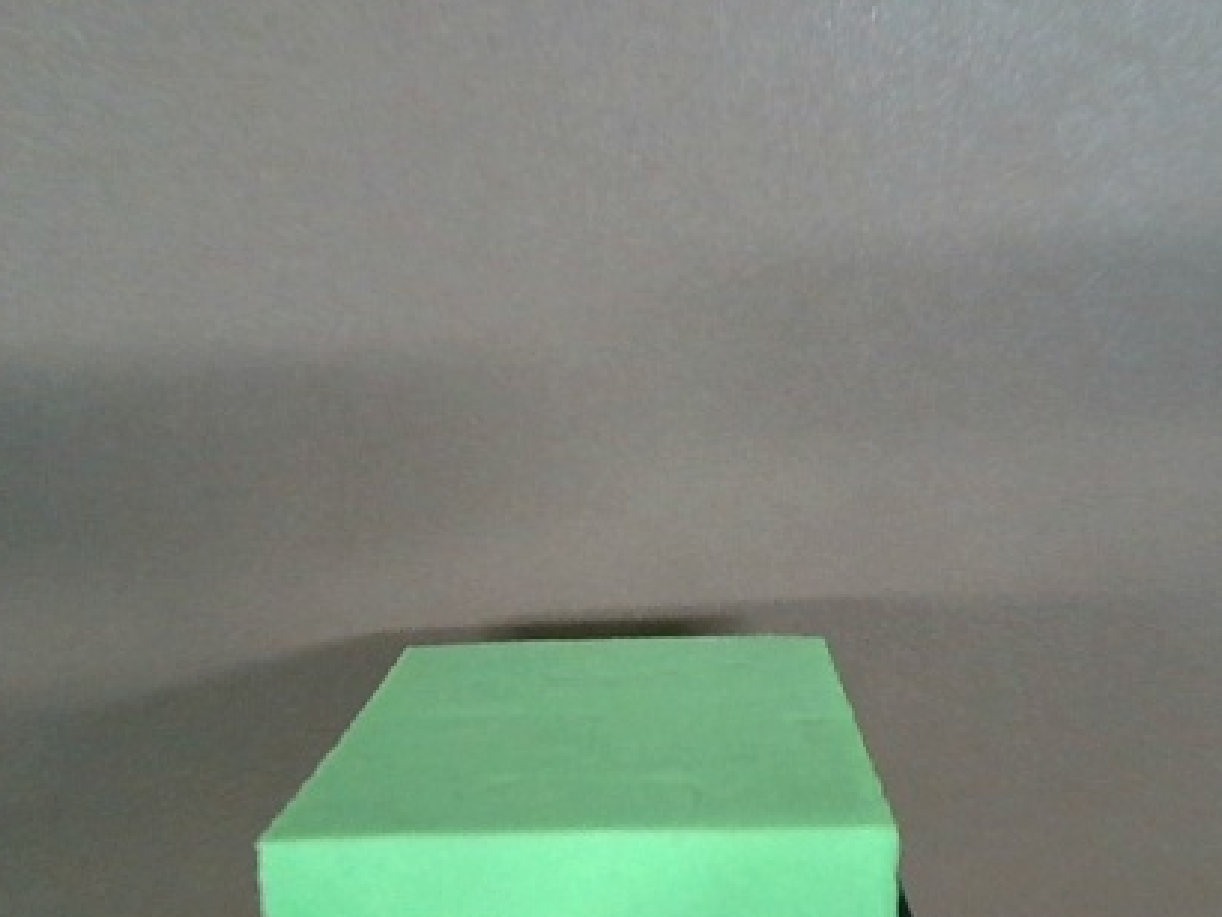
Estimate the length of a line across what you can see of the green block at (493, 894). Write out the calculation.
Real size ~ 6.2 cm
Edge pixels: (261, 894), (894, 894)
Size in pixels = 894 - 261 = 633 px
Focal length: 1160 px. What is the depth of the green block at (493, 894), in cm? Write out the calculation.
Distance from the camera = focal length * real size / size in pixels = 1160 * 6.2 / 633 = 11.4 cm
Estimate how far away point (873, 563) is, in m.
0.192
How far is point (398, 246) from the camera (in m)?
0.173
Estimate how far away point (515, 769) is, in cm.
12.6
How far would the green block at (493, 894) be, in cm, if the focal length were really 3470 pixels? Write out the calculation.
Distance from the camera = focal length * real size / size in pixels = 3470 * 6.2 / 633 = 34.0 cm
